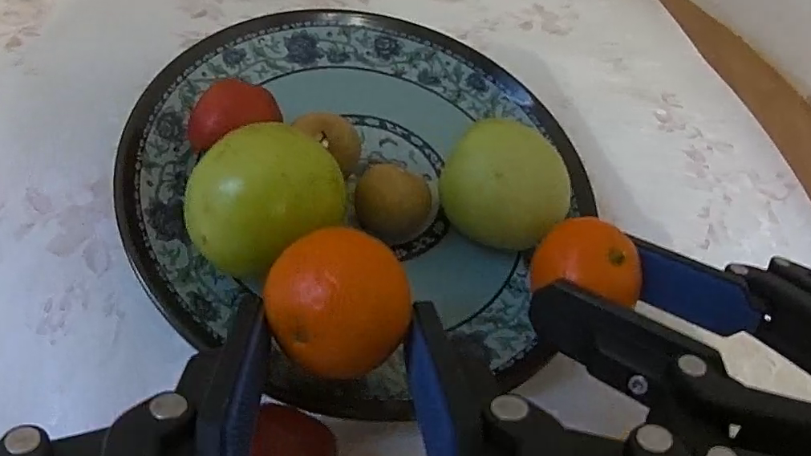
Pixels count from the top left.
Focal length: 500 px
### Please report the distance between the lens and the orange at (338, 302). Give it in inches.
Roughly 4in.

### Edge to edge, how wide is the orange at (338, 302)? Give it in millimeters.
Maybe 33mm.

